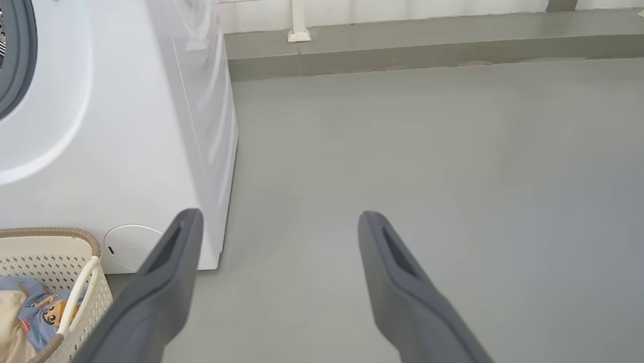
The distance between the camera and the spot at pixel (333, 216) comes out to 71.9 cm.
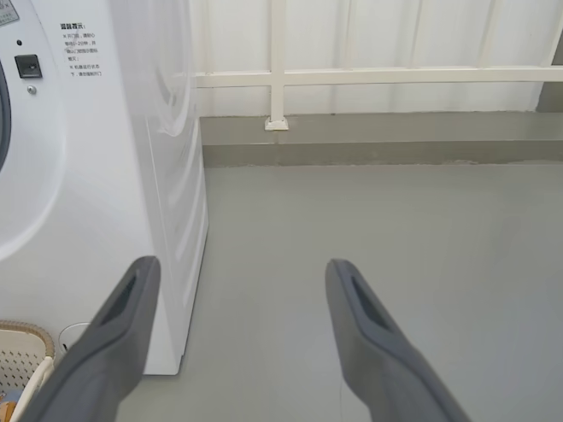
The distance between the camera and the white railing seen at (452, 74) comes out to 120.8 cm.
